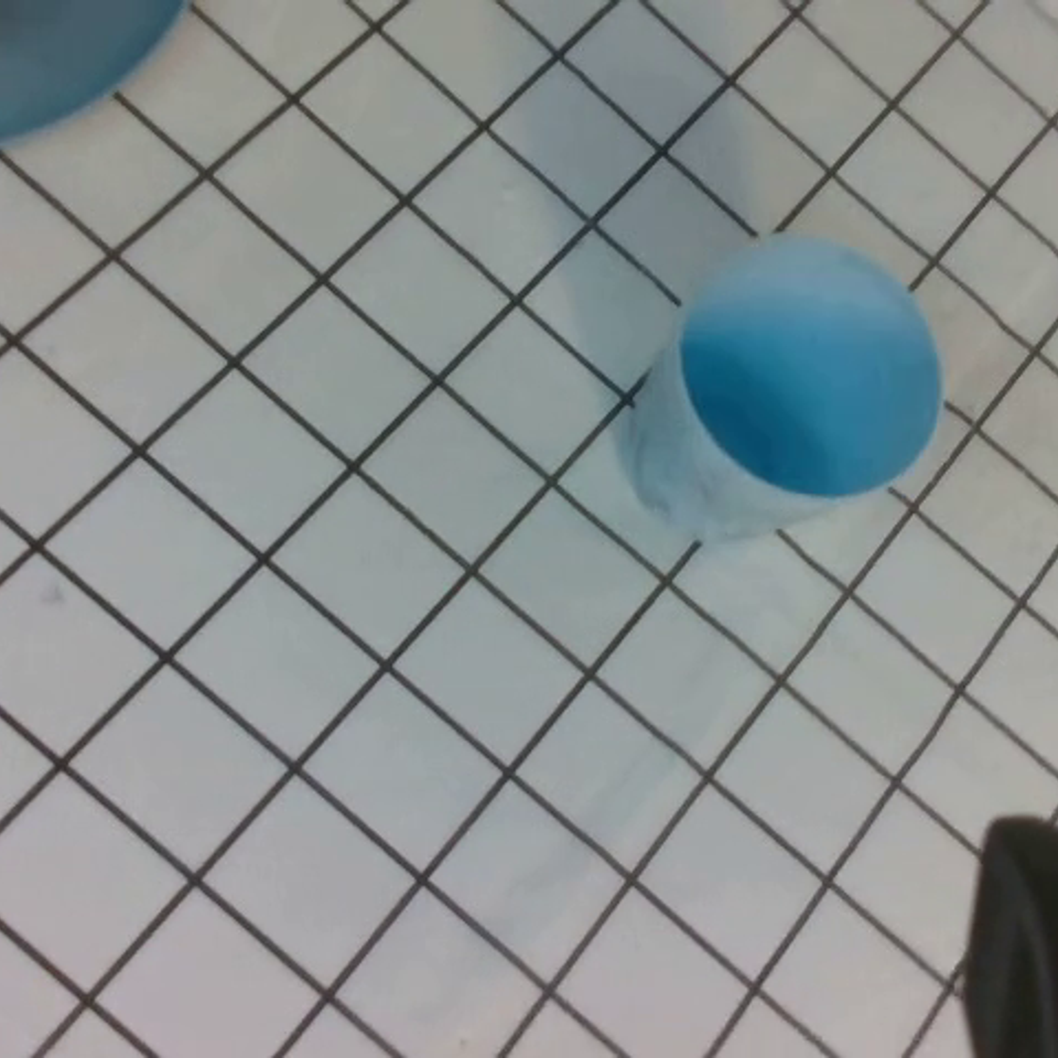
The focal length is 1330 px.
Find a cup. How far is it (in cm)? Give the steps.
Position in the image: (792, 402)
Endpoints: (699, 539), (880, 268)
Span in pixels = √((880 - 699)² + (539 - 268)²) = 326 px
Actual span ≈ 9.8 cm
Distance from the camera = focal length · actual span / span in pixels = 1330 · 9.8 / 326 = 40.0 cm
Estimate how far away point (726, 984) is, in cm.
40.4
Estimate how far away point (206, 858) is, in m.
0.38
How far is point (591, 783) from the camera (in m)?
0.41
